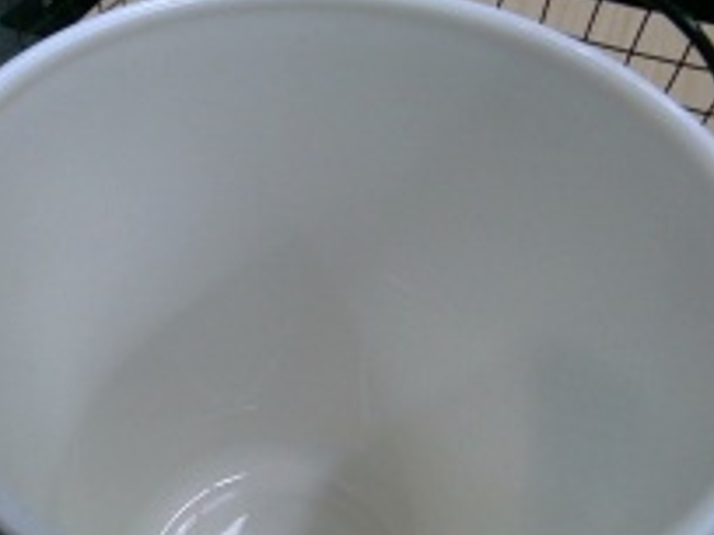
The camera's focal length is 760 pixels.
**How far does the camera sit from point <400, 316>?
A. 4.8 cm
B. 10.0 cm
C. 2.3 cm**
B

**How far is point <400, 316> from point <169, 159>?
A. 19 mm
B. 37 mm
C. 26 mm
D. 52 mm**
B

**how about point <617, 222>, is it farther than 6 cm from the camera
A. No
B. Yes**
B

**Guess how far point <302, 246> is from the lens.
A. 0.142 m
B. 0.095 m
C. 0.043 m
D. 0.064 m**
B

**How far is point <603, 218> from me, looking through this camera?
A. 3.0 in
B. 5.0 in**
A

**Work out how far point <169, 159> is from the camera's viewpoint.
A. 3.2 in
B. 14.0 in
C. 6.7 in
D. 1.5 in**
A

